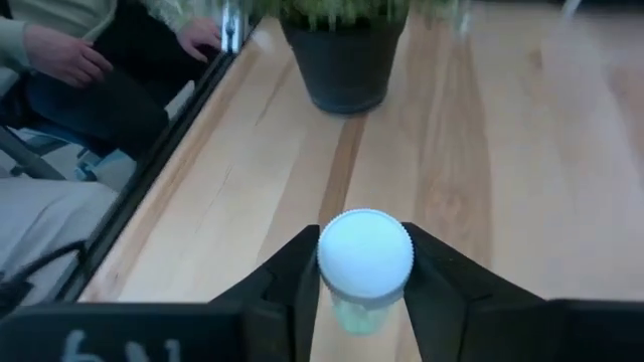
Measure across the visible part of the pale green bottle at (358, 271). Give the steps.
Actual span ~ 2.5 cm
Edge pixels: (326, 284), (412, 251)
Apparent span = sqrt((412 - 326)**2 + (284 - 251)**2) = 92 px
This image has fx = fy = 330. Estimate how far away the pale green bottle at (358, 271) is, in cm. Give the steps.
Distance from the camera = focal length * actual span / apparent span = 330 * 2.5 / 92 = 9.0 cm
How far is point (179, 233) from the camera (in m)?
0.213
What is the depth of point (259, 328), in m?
0.046
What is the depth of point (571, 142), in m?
0.221
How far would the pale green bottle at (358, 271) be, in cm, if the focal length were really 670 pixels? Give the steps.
Distance from the camera = focal length * actual span / apparent span = 670 * 2.5 / 92 = 18.2 cm
